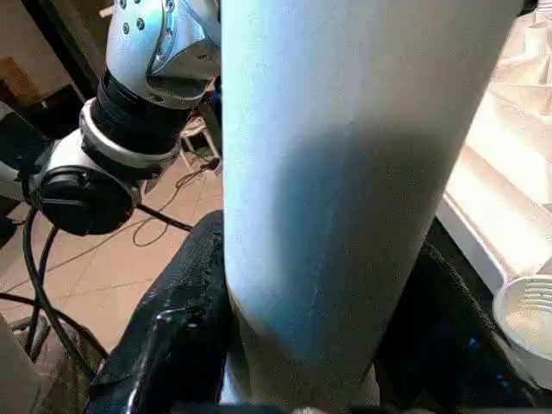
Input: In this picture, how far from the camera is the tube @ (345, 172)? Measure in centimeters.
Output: roughly 4.9 cm
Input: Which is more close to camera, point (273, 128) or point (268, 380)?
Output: point (273, 128)
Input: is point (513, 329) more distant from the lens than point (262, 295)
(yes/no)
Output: yes
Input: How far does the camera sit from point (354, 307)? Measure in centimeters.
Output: roughly 6.5 cm
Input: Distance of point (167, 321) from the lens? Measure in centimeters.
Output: roughly 6.0 cm
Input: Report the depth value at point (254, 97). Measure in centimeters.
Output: roughly 5.0 cm
